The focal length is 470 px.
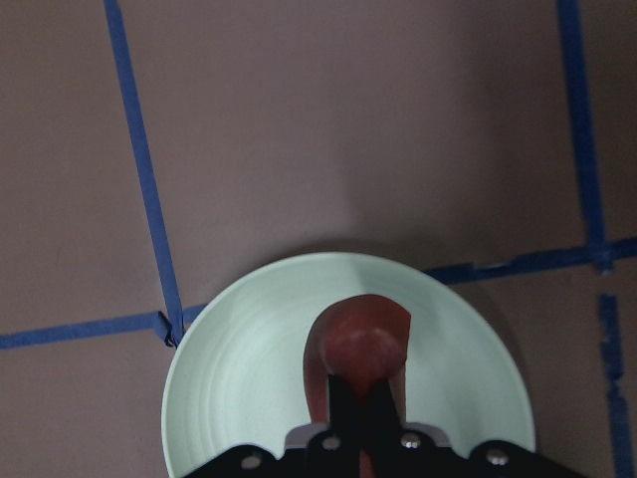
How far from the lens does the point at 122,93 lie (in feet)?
0.911

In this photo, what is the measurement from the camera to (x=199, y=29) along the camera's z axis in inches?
10.43

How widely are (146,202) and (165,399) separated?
0.116 metres

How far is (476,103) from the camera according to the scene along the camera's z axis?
24.7 centimetres

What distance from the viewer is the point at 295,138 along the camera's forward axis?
0.869ft

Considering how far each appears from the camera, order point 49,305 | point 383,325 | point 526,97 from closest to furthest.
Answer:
point 383,325
point 526,97
point 49,305

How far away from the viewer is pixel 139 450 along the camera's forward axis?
1.005 feet

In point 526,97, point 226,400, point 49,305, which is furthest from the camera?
point 49,305

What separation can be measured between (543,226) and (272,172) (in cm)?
15.2

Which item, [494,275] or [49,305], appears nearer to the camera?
[494,275]

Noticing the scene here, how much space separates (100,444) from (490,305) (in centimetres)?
26.8

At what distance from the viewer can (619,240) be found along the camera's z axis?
243mm

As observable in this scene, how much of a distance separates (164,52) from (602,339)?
29.3cm

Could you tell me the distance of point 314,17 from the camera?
25.4 centimetres

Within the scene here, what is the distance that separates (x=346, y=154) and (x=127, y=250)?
0.149 meters

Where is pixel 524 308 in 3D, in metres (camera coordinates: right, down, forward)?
(0.109, 0.038, 0.256)

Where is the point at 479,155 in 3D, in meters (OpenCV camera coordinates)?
(0.082, -0.044, 0.250)

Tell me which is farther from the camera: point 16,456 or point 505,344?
point 16,456

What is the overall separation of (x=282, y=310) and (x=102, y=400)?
0.478 feet

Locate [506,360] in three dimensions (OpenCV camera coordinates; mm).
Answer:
(88, 60, 229)

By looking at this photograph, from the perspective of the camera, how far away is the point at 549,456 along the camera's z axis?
0.865ft

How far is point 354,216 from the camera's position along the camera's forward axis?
0.871ft

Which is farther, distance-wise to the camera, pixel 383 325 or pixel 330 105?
pixel 330 105
